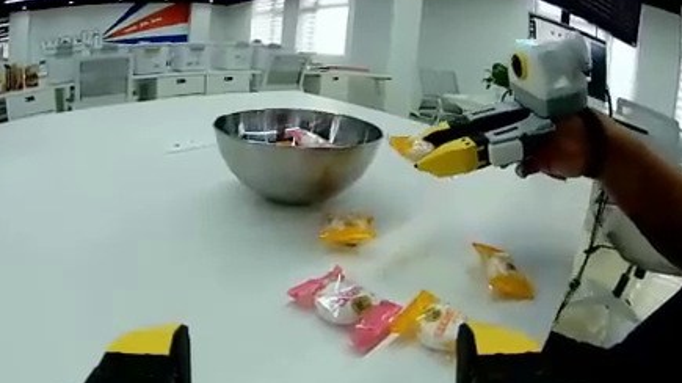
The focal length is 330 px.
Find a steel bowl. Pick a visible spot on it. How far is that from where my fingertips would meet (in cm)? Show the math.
Where the fingertips would meet: pixel (317, 298), depth ≈ 12.4 cm
Steel bowl: pixel (284, 173), depth ≈ 31.6 cm
Ahead = object depth − fingertip depth = 31.6 − 12.4 = 19.2 cm
Right of the fingertips ≈ -3.5 cm
Down from the fingertips ≈ -4.8 cm
Distance = √(ahead² + right² + down²) = √(19.2² + (-3.5)² + (-4.8)²) = 20.1 cm
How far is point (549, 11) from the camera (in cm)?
349.2
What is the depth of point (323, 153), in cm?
30.4
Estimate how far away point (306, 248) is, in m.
0.304
